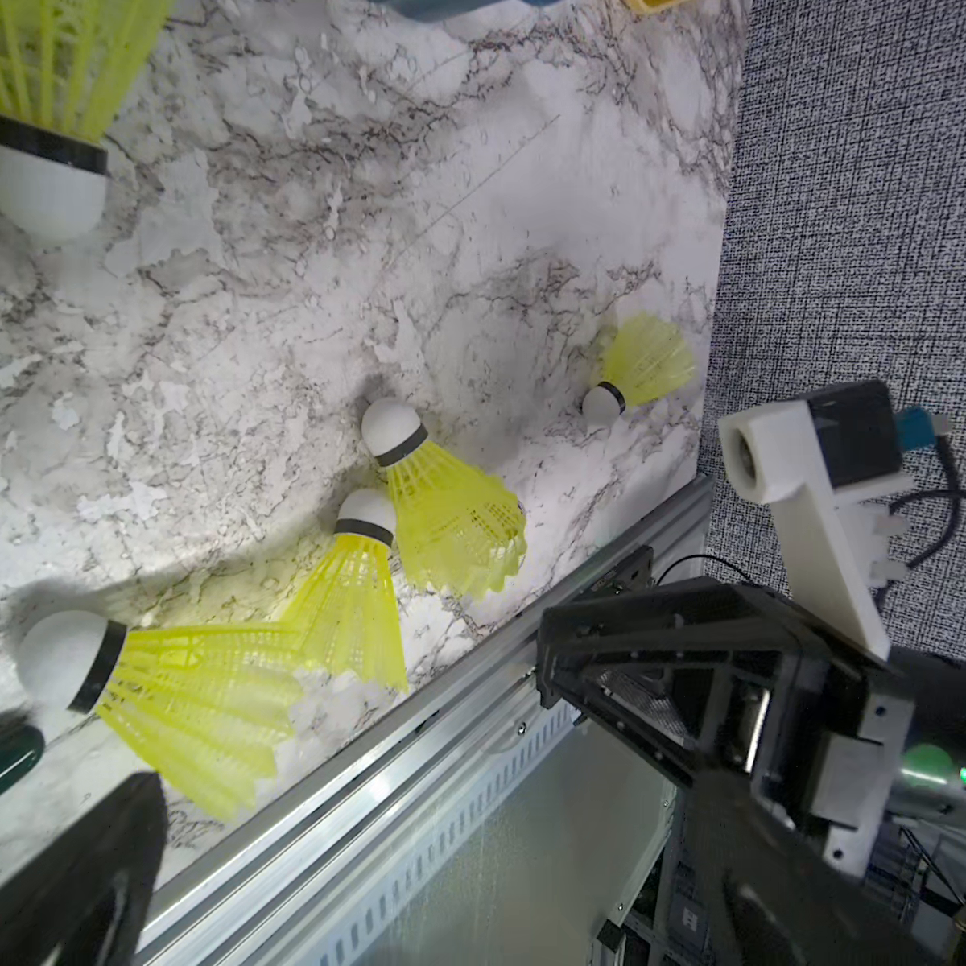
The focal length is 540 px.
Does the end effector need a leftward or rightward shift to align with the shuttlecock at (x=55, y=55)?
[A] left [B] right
[A]
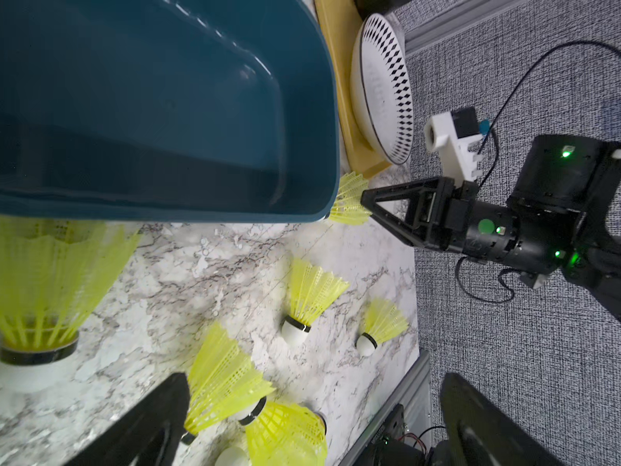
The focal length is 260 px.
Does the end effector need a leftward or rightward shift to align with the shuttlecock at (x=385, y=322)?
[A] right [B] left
[A]
